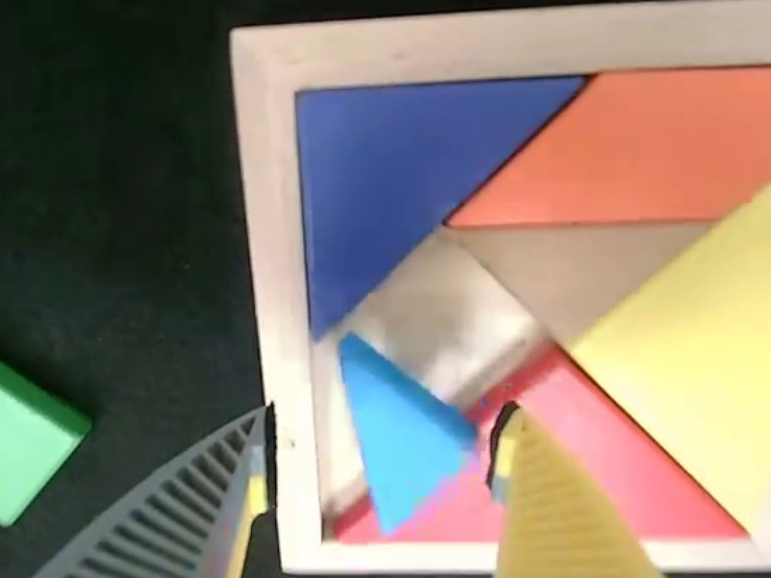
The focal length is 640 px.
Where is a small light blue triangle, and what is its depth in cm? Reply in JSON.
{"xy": [399, 432], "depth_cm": 13.3}
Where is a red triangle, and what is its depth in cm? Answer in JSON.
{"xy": [606, 471], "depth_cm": 14.3}
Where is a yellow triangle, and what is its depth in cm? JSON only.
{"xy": [704, 368], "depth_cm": 13.4}
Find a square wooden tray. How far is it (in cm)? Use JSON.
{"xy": [265, 210], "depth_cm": 12.5}
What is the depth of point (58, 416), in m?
0.146
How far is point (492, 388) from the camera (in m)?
0.140
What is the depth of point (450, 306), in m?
0.133
